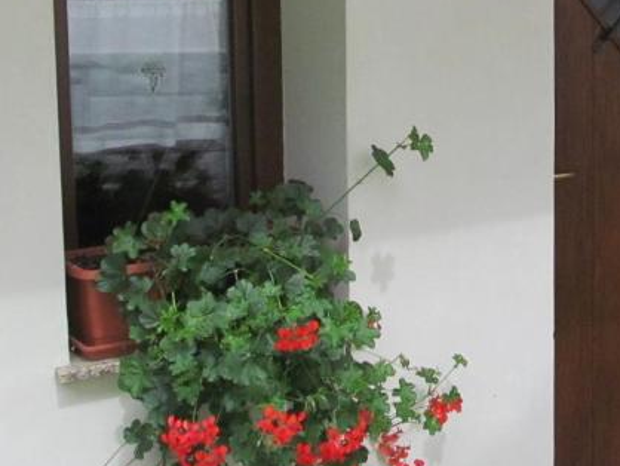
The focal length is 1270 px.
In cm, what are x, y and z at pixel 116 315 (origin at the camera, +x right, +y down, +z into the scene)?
(-47, 20, 323)

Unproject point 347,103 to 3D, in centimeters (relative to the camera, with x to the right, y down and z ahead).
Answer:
(10, -35, 340)

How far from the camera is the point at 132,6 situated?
3.44m

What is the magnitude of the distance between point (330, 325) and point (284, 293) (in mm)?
135

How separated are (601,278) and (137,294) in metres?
1.96

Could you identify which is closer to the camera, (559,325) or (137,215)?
(137,215)

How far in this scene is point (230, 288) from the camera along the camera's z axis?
308 cm

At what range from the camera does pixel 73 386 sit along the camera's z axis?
124 inches

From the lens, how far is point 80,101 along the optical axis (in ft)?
11.2

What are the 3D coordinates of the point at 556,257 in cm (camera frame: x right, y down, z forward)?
(84, 9, 430)

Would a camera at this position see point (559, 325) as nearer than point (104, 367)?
No

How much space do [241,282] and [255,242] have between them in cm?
20

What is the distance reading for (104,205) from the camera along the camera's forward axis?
352 centimetres

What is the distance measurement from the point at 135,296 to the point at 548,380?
1.48 metres

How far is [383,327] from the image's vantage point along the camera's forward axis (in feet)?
11.7

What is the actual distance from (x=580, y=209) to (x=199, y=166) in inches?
55.9

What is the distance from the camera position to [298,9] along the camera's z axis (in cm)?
358

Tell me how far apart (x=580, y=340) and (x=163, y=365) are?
72.9 inches

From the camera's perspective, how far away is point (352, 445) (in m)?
3.06

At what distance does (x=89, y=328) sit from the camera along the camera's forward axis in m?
3.23

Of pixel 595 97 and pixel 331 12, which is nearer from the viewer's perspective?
pixel 331 12
